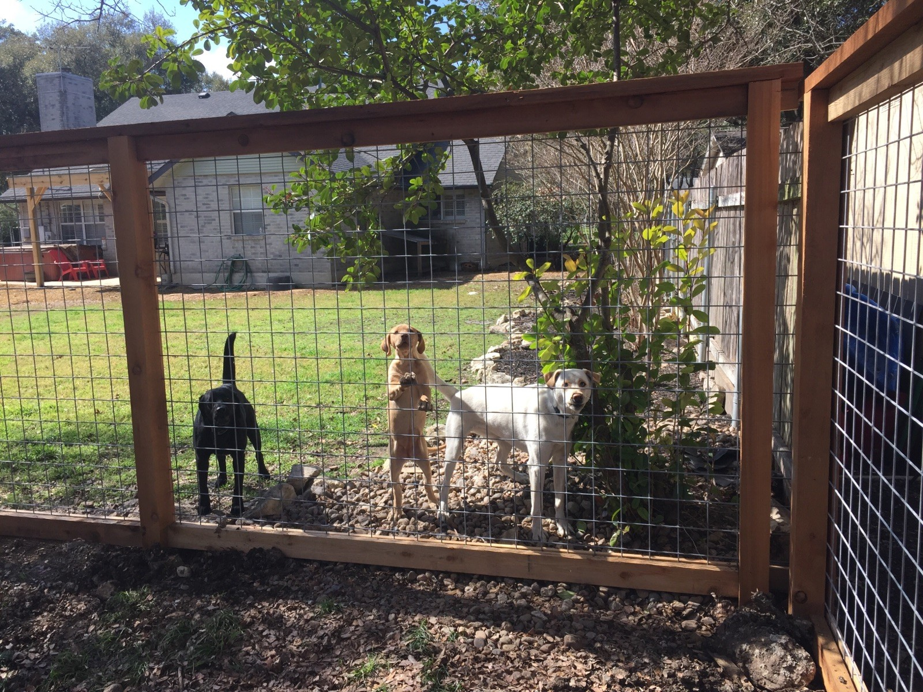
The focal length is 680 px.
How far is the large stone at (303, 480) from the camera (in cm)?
461.7
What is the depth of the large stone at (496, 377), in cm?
727.7
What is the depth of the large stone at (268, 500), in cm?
430.1
